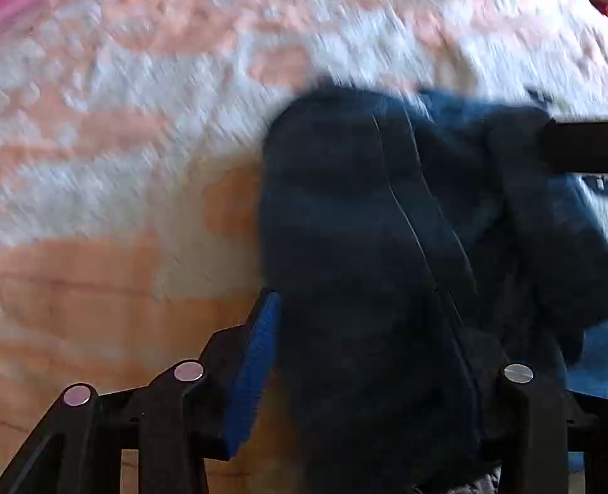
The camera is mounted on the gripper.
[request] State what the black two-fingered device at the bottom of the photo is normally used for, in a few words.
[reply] gripping and picking things up
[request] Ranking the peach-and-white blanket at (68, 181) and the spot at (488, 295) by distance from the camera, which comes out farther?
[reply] peach-and-white blanket at (68, 181)
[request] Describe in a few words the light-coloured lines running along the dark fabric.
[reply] thin, roughly parallel seam-like lines
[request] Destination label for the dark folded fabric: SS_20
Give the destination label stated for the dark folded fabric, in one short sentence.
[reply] The destination label for the dark folded fabric is SS_20.
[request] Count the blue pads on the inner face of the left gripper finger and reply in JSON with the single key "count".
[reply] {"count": 1}
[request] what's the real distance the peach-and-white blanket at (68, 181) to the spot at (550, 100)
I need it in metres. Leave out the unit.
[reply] 0.379
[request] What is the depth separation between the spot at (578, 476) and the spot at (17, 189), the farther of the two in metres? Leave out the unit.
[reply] 0.068
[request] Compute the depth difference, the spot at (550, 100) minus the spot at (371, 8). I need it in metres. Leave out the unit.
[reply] -0.043
